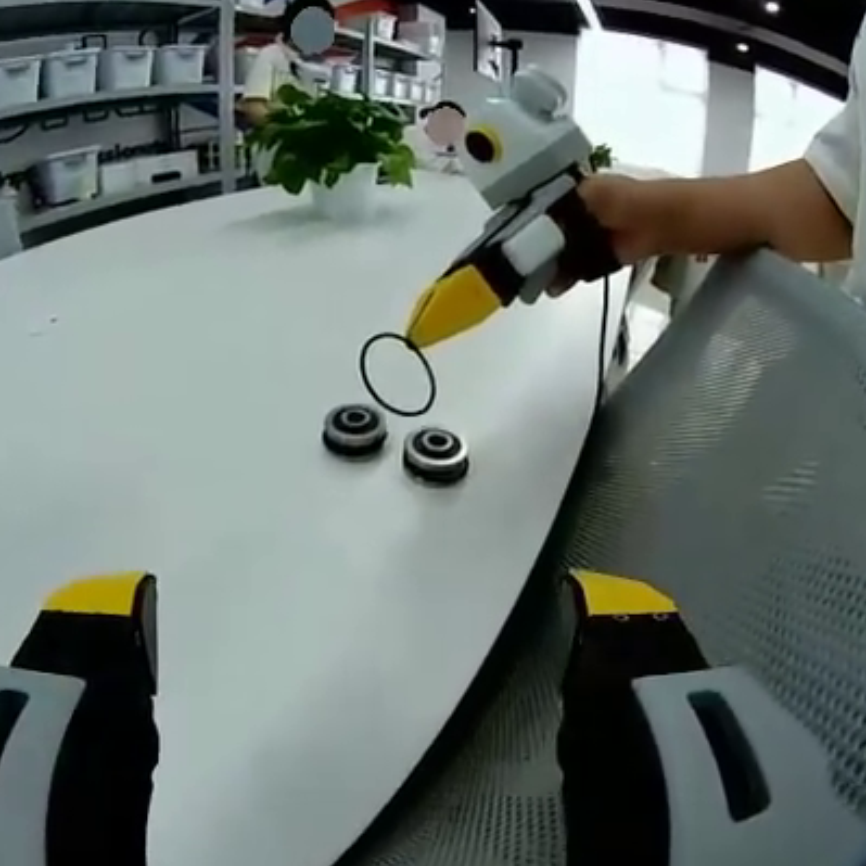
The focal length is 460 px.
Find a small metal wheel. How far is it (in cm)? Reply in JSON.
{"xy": [354, 428], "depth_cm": 30.2}
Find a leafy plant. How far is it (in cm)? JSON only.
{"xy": [315, 135], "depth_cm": 83.3}
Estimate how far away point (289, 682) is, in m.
0.166
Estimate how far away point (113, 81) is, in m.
1.631
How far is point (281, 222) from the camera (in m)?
0.931
